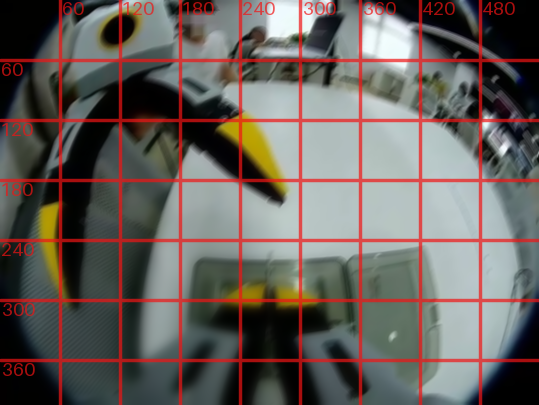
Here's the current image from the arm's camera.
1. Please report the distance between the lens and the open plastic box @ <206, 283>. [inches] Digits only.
5.1
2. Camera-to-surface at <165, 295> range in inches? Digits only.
5.7
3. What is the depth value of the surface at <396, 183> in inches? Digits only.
9.6
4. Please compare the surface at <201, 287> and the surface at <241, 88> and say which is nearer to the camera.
surface at <201, 287>
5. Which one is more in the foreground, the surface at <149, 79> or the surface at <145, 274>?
surface at <149, 79>
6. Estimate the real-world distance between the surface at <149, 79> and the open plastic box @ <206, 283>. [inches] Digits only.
6.2
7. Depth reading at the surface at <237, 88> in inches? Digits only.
19.4
